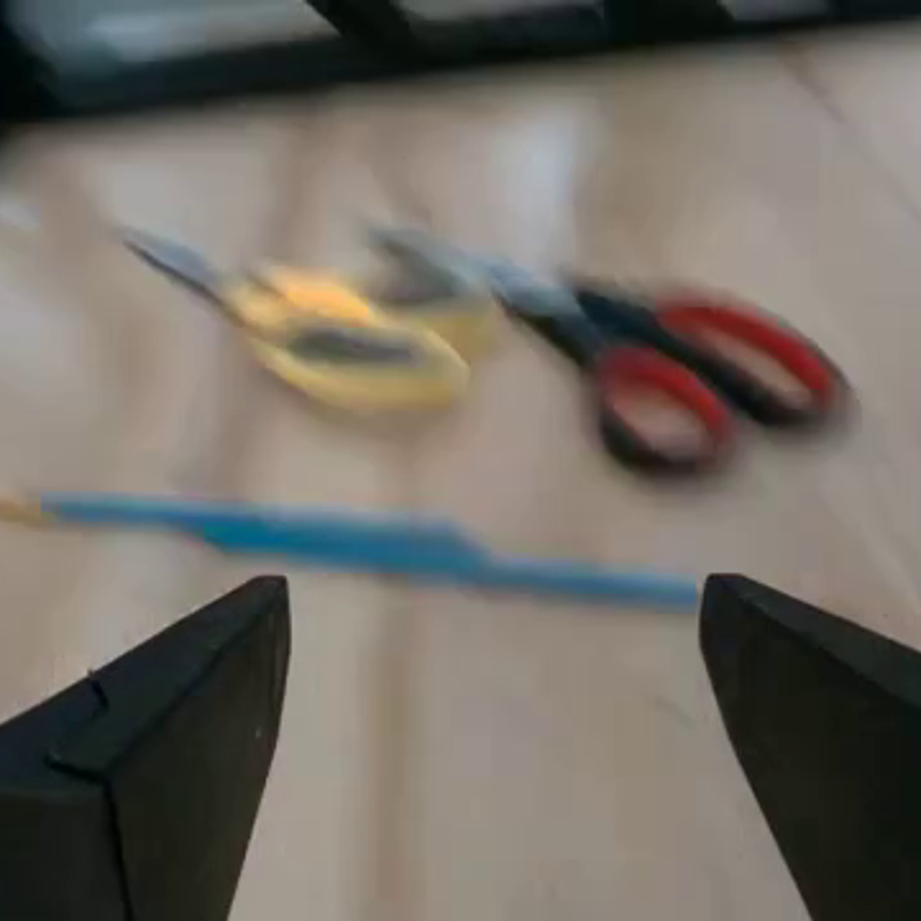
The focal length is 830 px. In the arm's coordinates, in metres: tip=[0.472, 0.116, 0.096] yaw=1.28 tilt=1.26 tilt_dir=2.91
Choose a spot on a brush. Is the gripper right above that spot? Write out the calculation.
Brush: pixel (333, 541)
Going straight down, the gripper lands at: (540, 879)
Offset right in the image ≈ -0.046 m
Offset up in the image ≈ 0.091 m
Image right, in the arm's axes = (cos(yaw), sin(yaw)) = (cos(1.28), sin(1.28)) = (0.287, 0.958)
Image up, in the arm's axes = (-sin(yaw), cos(yaw)) = (-0.958, 0.287)
Move = offset right * image right + offset up * image up = -0.046 * (0.287, 0.958) + 0.091 * (-0.958, 0.287) = (-0.100, -0.018) m
Goal = tip + move = (0.472, 0.116) + (-0.100, -0.018) = (0.372, 0.098) m
Length of the move = sqrt((-0.100)^2 + (-0.018)^2) = 0.102 m
Lined up (within 0.02 m)? 0.102 >= 0.02, so no
